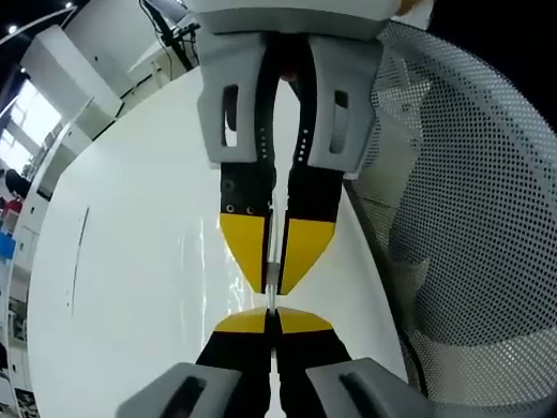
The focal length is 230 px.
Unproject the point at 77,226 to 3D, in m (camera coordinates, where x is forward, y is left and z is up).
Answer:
(0.442, 0.551, -0.054)

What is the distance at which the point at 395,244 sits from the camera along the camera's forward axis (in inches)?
8.31

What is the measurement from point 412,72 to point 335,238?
18.2 cm

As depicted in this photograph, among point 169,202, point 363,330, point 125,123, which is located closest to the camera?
point 363,330

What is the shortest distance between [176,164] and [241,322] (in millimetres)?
359

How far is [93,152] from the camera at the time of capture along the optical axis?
0.655 metres

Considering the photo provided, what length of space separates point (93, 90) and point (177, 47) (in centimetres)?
323.5

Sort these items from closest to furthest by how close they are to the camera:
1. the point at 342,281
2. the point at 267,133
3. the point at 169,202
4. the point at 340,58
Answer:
the point at 340,58 < the point at 267,133 < the point at 342,281 < the point at 169,202

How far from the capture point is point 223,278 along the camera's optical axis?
9.68 inches

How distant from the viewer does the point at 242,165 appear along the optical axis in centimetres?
9.5

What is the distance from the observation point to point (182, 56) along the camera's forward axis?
2.363ft

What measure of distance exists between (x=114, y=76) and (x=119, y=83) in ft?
0.624

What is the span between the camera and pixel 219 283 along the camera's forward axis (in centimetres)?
24.4

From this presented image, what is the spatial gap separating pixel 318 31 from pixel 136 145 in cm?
58.0

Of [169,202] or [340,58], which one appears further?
[169,202]

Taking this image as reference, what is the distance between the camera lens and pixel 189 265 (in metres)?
0.269

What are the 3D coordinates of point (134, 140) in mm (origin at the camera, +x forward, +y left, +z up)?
(511, 393, 185)

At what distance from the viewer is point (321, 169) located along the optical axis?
93 millimetres

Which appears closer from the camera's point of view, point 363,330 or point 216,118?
point 216,118

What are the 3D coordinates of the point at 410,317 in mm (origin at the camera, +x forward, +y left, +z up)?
(179, -132, -108)

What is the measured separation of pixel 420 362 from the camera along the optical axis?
0.153 m

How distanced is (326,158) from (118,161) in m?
0.620

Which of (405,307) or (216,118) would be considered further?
(405,307)
